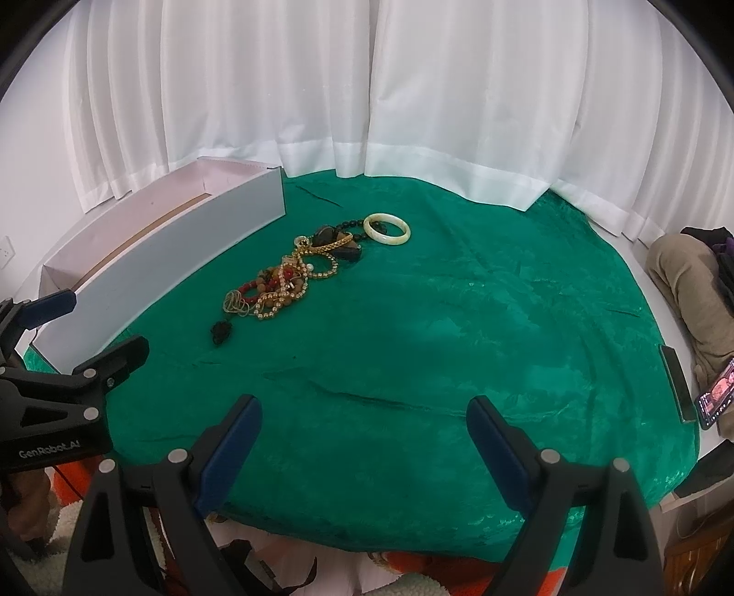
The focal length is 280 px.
the surface at (x=226, y=357) to the surface at (x=205, y=287) dist:
14.0cm.
the surface at (x=205, y=287) distance from viewpoint:
36.1cm.
farther one between the surface at (x=307, y=372) and the surface at (x=481, y=306):
The surface at (x=481, y=306).
the surface at (x=328, y=87) z distance from camera:
50.1cm.
the surface at (x=343, y=367) range from camera:
28.1cm.
